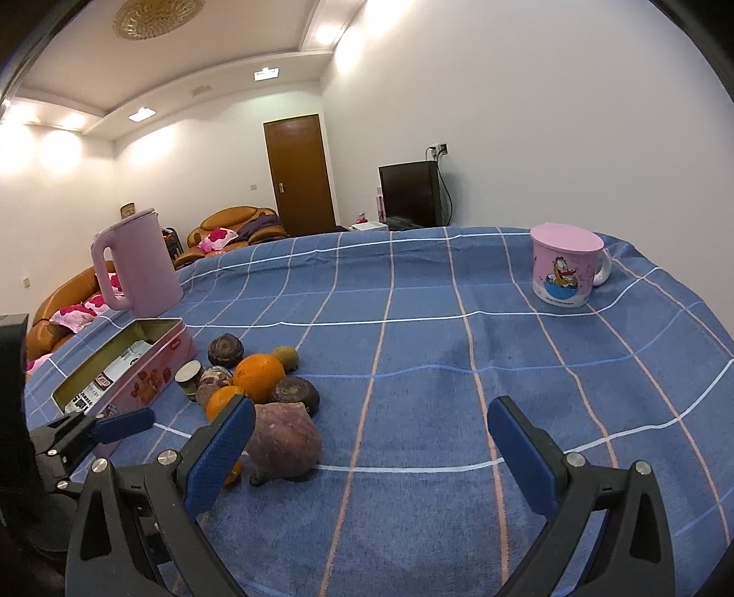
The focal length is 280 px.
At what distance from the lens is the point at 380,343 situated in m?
0.282

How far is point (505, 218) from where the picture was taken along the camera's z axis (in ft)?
3.986

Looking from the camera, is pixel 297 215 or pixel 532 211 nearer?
pixel 532 211

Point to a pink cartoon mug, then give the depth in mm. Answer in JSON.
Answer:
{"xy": [567, 266], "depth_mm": 265}

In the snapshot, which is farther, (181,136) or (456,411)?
(181,136)

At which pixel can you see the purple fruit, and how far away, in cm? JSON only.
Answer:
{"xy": [284, 441], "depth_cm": 14.2}

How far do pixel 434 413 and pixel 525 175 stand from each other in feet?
4.045

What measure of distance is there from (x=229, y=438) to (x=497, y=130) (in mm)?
1465

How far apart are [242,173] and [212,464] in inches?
178.53

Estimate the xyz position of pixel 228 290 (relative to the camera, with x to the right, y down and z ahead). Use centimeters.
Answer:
(-26.4, -4.9, 47.9)

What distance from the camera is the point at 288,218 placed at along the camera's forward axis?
4.131 m

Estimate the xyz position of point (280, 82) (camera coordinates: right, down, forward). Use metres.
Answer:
(-1.399, -3.651, 3.118)

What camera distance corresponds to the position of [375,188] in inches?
105.30

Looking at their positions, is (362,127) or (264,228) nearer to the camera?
(362,127)

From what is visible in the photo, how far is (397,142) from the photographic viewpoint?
193.6 centimetres

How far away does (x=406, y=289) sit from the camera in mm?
388

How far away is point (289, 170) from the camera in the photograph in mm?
3820

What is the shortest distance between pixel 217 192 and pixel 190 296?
4010 millimetres

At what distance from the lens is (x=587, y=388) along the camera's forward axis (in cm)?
17.6
